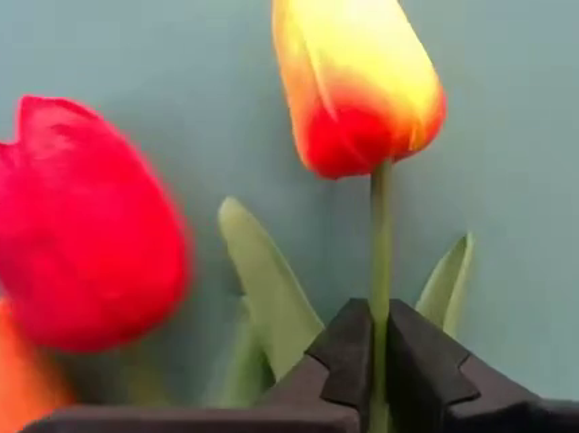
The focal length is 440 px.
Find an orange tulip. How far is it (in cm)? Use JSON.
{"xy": [364, 89], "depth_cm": 7.6}
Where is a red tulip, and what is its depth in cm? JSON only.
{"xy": [67, 214], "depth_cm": 7.3}
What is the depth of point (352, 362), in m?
0.07
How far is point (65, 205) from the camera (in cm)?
7.3
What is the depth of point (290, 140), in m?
0.11
